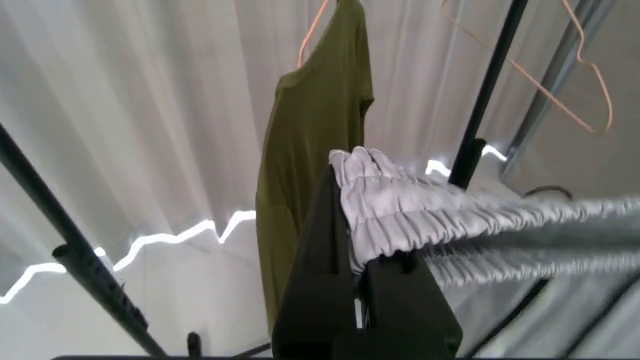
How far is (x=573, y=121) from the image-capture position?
1.338 meters

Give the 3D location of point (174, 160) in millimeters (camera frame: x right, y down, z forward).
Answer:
(-508, -80, 1157)

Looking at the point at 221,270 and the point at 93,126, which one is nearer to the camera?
the point at 93,126

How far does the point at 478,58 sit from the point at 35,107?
154.6 centimetres

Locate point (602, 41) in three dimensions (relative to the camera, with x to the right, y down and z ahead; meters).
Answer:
(1.062, -0.529, 1.202)

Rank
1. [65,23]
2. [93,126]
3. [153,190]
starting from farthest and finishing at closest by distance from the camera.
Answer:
1. [153,190]
2. [93,126]
3. [65,23]

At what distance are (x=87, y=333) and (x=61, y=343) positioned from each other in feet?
0.242

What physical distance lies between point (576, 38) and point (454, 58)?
52.3 cm

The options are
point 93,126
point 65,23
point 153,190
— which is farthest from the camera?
point 153,190

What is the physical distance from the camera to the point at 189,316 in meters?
1.127

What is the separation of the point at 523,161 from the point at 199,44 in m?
1.507

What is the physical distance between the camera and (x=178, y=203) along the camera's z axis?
1.281m

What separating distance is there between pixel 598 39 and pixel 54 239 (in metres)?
2.131

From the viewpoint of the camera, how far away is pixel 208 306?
3.794 feet

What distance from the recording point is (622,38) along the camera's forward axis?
115.1cm

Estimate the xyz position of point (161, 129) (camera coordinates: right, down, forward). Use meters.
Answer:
(-0.512, -0.176, 1.068)

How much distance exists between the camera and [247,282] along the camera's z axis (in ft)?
4.035

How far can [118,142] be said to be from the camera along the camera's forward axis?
3.424 ft

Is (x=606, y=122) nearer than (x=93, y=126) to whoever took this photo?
No

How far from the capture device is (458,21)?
1209 millimetres

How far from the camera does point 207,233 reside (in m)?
1.388

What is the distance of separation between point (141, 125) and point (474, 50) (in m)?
1.282

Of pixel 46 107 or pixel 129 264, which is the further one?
pixel 129 264
